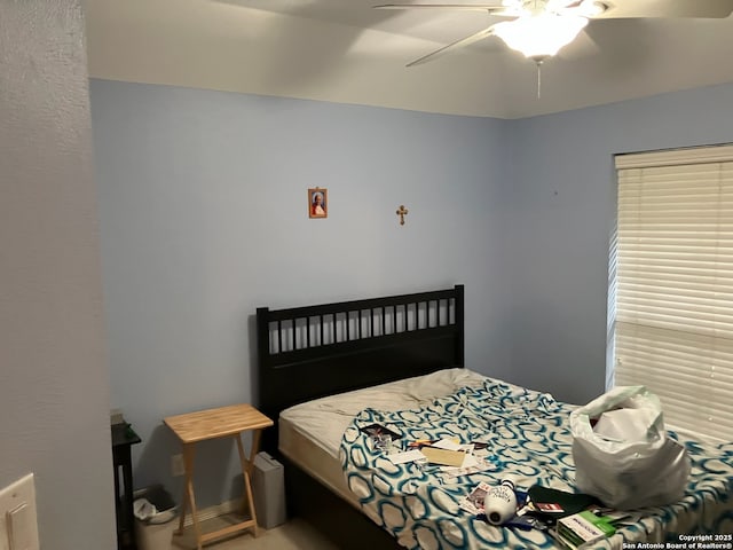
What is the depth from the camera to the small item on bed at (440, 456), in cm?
274.0
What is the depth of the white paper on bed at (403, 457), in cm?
272.5
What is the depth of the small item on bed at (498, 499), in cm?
217.4
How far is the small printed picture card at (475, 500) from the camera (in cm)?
229.7
